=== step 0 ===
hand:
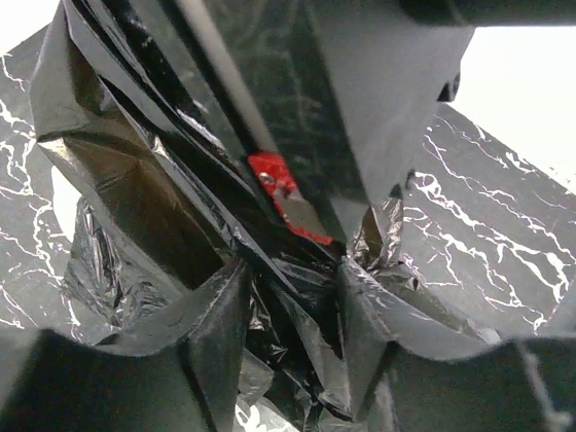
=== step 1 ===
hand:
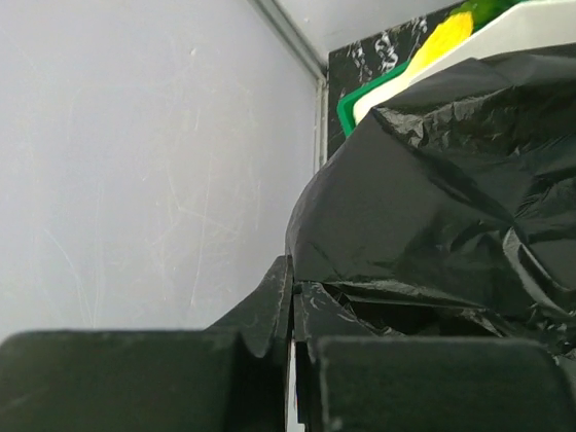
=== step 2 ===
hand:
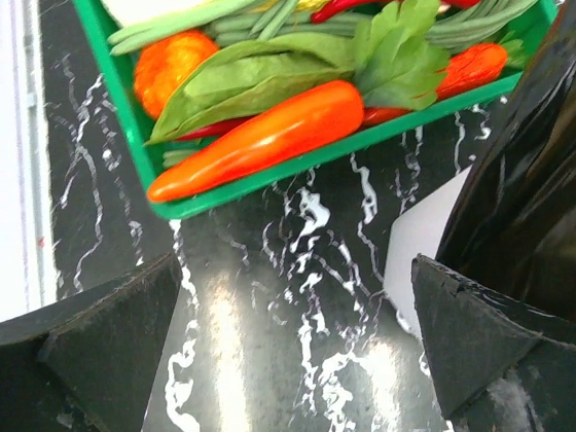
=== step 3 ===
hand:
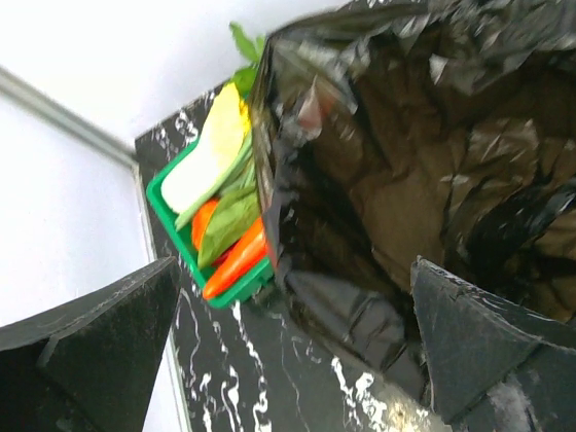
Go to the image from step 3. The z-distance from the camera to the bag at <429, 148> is 13.6 in.
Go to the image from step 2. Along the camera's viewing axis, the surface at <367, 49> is 12.2 in out.
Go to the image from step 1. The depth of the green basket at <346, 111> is 24.2 in.
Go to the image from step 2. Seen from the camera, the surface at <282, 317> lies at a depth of 14.4 in.
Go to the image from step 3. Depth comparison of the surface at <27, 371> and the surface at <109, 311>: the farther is the surface at <109, 311>.
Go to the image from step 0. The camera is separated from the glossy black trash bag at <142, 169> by 5.4 in.
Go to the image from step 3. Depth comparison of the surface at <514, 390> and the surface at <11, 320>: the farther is the surface at <11, 320>.
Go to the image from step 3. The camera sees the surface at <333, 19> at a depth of 10.0 in.
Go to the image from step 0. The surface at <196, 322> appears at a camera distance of 3.3 in.
